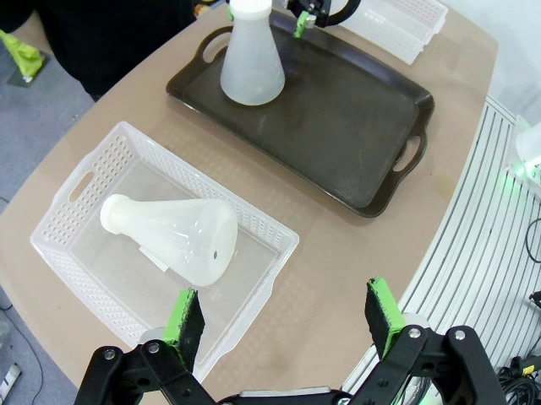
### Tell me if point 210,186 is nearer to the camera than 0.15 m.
Nope

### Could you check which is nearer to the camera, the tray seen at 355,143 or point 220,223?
point 220,223

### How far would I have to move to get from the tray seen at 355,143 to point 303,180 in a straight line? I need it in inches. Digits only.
4.1

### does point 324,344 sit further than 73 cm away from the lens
Nope

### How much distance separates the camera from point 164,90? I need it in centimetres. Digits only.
48.5

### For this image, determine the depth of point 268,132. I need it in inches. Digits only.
18.0

